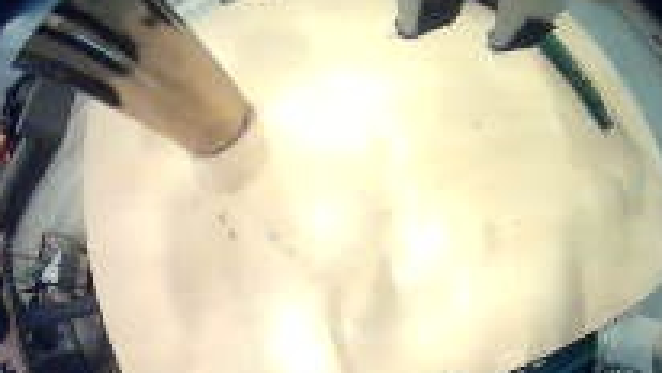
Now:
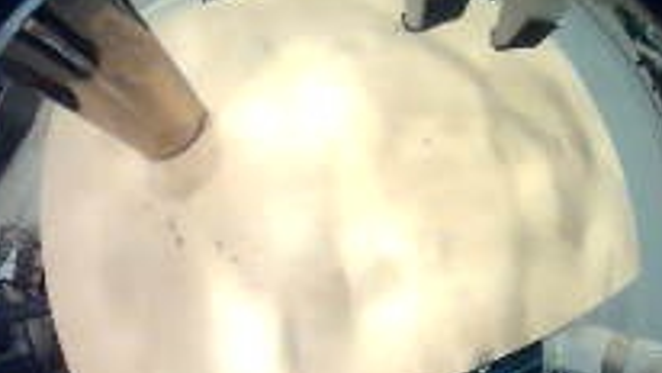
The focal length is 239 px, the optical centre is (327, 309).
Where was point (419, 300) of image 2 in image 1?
[475, 291]
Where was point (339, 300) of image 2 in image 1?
[394, 292]
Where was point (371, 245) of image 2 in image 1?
[425, 235]
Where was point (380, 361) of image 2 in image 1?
[436, 354]
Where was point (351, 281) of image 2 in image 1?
[407, 272]
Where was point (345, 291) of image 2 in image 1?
[400, 282]
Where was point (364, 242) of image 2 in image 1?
[419, 232]
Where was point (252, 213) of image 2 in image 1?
[303, 207]
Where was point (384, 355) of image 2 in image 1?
[439, 348]
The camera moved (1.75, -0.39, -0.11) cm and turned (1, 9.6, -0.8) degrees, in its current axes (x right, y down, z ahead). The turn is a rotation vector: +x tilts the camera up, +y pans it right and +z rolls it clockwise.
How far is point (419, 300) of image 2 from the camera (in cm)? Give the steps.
Match in image 1: (475, 291)
Lens distortion: too large to triangulate
Estimated depth ≈ 28.8 cm
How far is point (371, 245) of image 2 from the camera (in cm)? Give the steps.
Match in image 1: (425, 235)
Lens distortion: too large to triangulate
Estimated depth ≈ 27.6 cm
